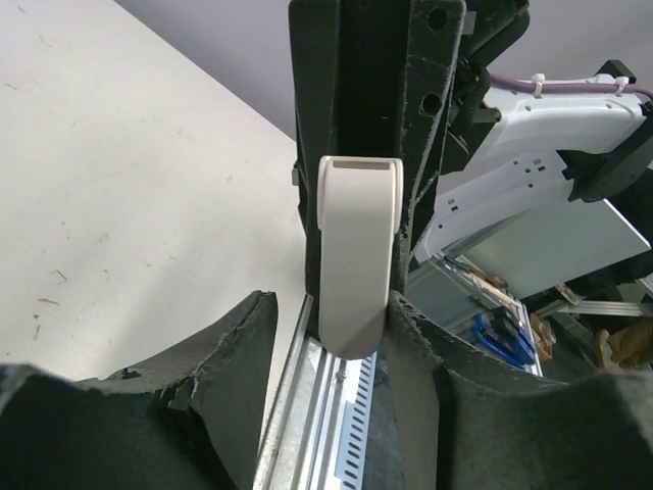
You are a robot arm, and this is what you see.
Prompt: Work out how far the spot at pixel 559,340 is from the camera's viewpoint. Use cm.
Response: approximately 293.8 cm

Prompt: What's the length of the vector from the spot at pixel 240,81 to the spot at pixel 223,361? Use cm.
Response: approximately 72.3 cm

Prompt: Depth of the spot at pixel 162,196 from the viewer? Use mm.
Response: approximately 483 mm

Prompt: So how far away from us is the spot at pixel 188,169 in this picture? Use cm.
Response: approximately 53.5 cm

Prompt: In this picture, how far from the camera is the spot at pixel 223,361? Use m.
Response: approximately 0.084 m

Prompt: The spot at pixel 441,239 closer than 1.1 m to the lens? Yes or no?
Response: yes

